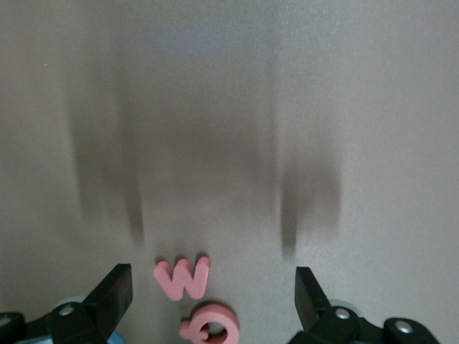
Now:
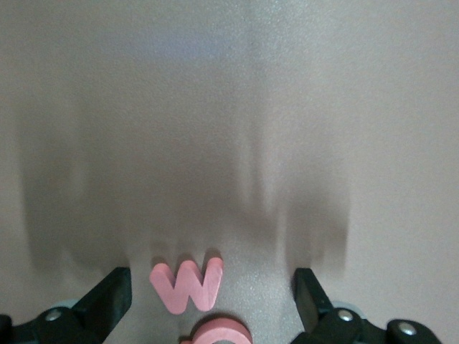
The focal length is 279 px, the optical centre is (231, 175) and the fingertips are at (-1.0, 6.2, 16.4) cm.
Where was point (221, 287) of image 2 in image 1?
[210, 280]
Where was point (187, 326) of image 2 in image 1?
[187, 309]
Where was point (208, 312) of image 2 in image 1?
[201, 300]
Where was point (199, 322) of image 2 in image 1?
[195, 307]
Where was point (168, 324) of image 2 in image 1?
[172, 307]
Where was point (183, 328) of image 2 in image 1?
[184, 311]
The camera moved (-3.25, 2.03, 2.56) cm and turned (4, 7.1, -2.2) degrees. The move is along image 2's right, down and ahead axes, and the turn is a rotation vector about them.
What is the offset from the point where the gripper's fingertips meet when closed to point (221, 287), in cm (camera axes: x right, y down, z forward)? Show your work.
Same point in image 1: (210, 280)
Lens distortion: small
Without the rotation = (210, 280) rotated by (-4, -7.1, 2.2) degrees = (169, 303)
Disparity in x = 169 - 221 = -52 px
Pixels from centre = 169 - 231 = -62 px
Depth = (focal length * move right - pixels from centre * move ahead) / disparity = (279 * (-3.25) - (-62) * 2.56) / (-52) = (-906.75 - (-158.72)) / (-52) = -748.03 / (-52) = 14.4 cm
Right of the camera = (x - centre x) * depth / focal length = (221 - 231) * 14.4 / 279 = -0.5 cm
Down from the camera = (y - centre y) * depth / focal length = (287 - 175) * 14.4 / 279 = 5.8 cm
Offset = (right, down, depth) - fingertips = (-0.5, 5.8, 14.4) - (-1.0, 6.2, 16.4) = (0.5, -0.4, -2.0) cm
Between the fingers? yes
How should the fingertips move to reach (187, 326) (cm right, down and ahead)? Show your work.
Same point in image 1: (187, 309)
Lens distortion: small
Without the rotation = (187, 309) rotated by (-4, -7.1, 2.2) degrees = (142, 336)
Disparity in x = 142 - 187 = -45 px
Pixels from centre = 142 - 231 = -89 px
Depth = (focal length * move right - pixels from centre * move ahead) / disparity = (279 * (-3.25) - (-89) * 2.56) / (-45) = (-906.75 - (-227.84)) / (-45) = -678.91 / (-45) = 15.1 cm
Right of the camera = (x - centre x) * depth / focal length = (187 - 231) * 15.1 / 279 = -2.4 cm
Down from the camera = (y - centre y) * depth / focal length = (326 - 175) * 15.1 / 279 = 8.2 cm
Offset = (right, down, depth) - fingertips = (-2.4, 8.2, 15.1) - (-1.0, 6.2, 16.4) = (-1.4, 2.0, -1.3) cm
Between the fingers? no
